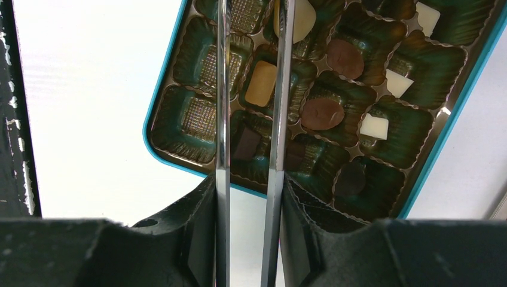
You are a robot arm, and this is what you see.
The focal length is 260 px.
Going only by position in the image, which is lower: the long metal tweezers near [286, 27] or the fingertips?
The fingertips.
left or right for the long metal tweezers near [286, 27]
Right.
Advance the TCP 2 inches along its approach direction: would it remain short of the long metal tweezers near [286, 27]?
No.
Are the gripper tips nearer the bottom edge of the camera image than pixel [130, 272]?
No.
